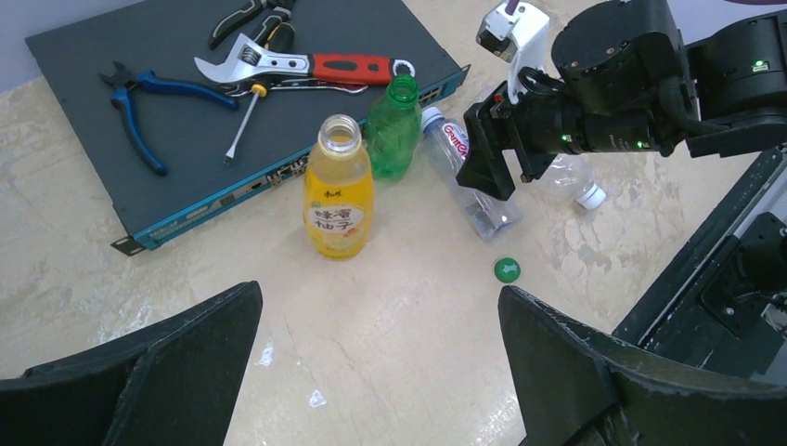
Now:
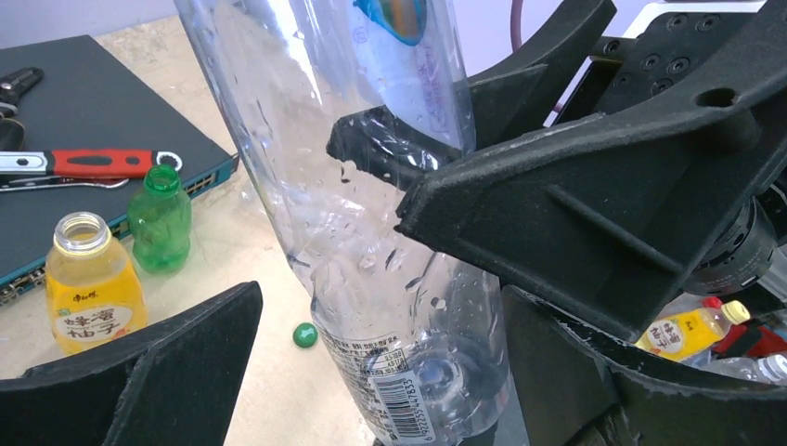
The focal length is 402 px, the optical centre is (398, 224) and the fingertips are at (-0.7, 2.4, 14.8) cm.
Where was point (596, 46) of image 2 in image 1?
out of view
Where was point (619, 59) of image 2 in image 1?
out of view
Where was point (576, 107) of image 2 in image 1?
out of view
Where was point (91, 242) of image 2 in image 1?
[346, 145]
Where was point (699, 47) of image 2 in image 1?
out of view
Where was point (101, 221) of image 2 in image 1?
[356, 127]
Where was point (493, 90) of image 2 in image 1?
out of view
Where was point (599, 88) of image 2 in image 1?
out of view
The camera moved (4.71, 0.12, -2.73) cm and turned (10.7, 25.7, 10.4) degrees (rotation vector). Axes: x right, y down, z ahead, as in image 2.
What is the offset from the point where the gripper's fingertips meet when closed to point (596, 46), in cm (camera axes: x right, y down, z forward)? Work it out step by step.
Match in image 1: out of view, so can't triangulate
Depth ≈ 16.3 cm
Right of the camera = (x - centre x) · depth / focal length = (596 - 398) · 16.3 / 402 = 8.0 cm
Down from the camera = (y - centre y) · depth / focal length = (46 - 224) · 16.3 / 402 = -7.2 cm
From the fingertips = (right, down, depth) - fingertips = (8.0, -7.2, 16.3) - (-0.7, 2.4, 14.8) = (8.7, -9.6, 1.5) cm
Between the fingers? no
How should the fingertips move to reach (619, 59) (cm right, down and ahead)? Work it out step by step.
Match in image 1: out of view, so can't triangulate
Depth ≈ 15.6 cm
Right of the camera ≈ 8.7 cm
Down from the camera ≈ -6.5 cm
From the fingertips = (right, down, depth) - fingertips = (8.7, -6.5, 15.6) - (-0.7, 2.4, 14.8) = (9.4, -8.9, 0.8) cm
Between the fingers? no
